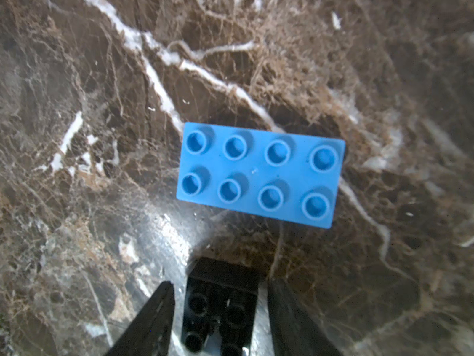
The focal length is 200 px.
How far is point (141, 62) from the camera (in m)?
0.11
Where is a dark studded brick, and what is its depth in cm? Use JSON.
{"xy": [222, 302], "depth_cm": 8.7}
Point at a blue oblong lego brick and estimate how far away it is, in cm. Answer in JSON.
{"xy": [260, 175], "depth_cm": 8.0}
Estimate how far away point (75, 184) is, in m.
0.12
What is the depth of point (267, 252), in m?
0.10
